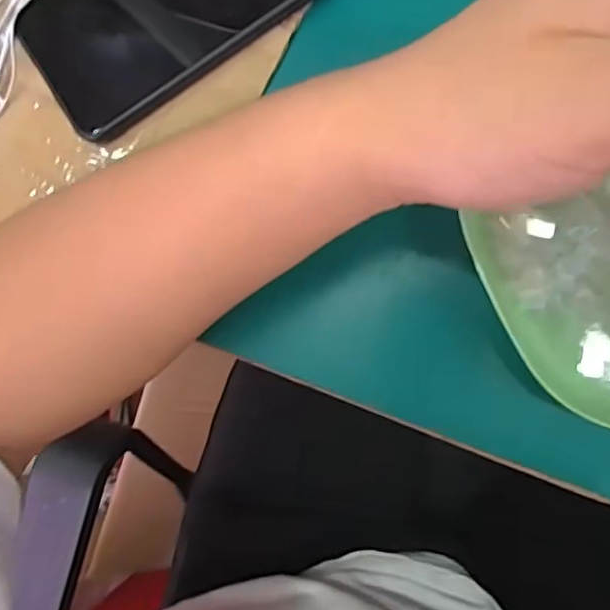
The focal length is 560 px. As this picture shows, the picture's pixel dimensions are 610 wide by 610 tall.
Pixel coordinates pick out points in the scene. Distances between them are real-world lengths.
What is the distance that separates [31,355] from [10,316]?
1.6 centimetres

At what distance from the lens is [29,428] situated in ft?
0.745

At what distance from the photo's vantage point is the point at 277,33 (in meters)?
0.251

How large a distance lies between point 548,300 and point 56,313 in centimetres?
18.8

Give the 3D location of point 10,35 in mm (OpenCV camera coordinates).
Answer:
(-136, -128, 264)

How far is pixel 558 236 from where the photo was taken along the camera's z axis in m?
0.224

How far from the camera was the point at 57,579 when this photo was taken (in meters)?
0.444

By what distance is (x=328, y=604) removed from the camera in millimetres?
377

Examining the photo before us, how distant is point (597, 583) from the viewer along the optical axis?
1.547 ft

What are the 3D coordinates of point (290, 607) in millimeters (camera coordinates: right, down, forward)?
(-5, 177, 368)

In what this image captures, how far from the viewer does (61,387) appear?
0.723 ft

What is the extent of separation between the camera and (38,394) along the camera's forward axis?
0.723 feet

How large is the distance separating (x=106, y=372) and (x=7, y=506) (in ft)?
0.222

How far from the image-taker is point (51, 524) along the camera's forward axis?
440 millimetres

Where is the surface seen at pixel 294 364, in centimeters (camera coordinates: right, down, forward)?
(-0.4, 3.3, 35.4)

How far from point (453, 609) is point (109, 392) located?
0.302 metres
